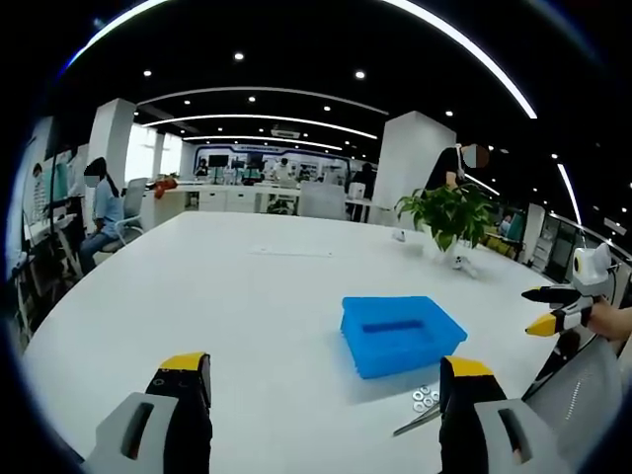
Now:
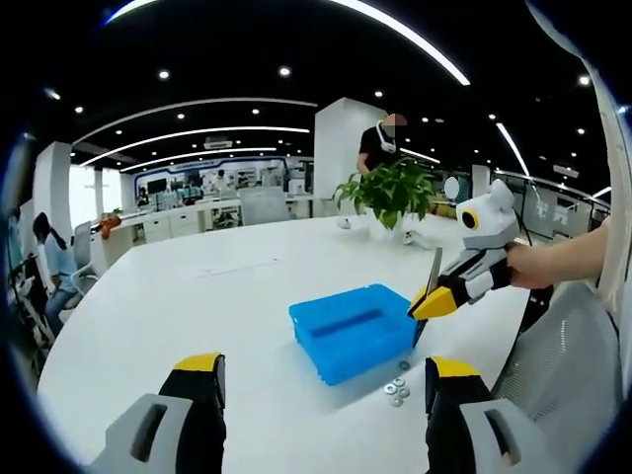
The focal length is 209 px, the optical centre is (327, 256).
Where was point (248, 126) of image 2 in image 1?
[317, 122]
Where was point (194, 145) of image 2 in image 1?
[260, 129]
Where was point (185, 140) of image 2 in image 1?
[252, 123]
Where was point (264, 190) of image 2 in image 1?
[324, 186]
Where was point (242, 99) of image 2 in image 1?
[314, 94]
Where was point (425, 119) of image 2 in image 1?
[490, 148]
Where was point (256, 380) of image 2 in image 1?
[294, 358]
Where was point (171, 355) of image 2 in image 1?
[212, 316]
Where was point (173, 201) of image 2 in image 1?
[231, 178]
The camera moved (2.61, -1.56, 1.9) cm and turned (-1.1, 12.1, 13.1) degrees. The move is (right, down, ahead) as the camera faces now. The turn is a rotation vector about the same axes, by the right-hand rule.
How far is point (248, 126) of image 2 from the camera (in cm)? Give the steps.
In image 1: (317, 122)
Lens distortion: too large to triangulate
Depth ~ 388.7 cm
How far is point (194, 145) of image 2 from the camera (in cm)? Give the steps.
In image 1: (260, 129)
Lens distortion: too large to triangulate
Depth ~ 401.4 cm
